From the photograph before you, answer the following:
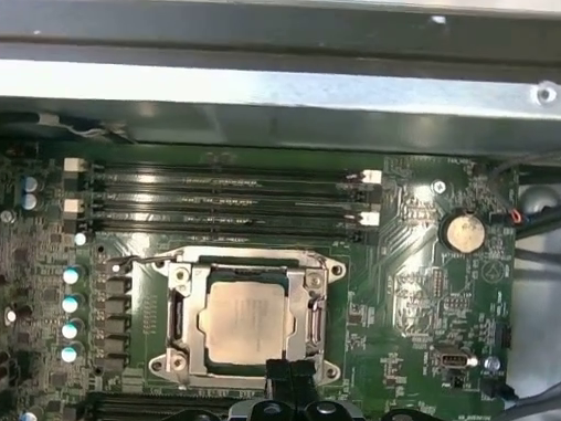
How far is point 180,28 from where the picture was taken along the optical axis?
8.0 centimetres

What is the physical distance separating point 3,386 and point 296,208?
0.603 ft

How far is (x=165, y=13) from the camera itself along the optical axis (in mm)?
80

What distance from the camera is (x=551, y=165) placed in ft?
0.82

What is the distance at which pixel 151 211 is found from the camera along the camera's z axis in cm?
22.8

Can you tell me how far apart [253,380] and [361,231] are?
9.6 cm

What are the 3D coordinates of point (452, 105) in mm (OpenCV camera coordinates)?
(33, -20, 85)

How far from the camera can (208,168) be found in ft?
0.75

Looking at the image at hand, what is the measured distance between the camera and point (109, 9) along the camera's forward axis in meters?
0.08

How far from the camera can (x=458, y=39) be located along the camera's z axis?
3.28 inches

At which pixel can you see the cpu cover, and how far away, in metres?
(254,269), 0.228 metres

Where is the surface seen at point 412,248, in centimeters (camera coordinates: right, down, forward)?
(7.0, 2.0, 23.7)

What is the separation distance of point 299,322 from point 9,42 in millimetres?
183

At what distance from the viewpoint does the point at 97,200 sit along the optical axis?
0.731 ft

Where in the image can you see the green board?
[397,305]

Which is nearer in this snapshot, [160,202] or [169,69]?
[169,69]

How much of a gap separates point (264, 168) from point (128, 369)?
5.13 inches

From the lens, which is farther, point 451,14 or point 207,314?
point 207,314
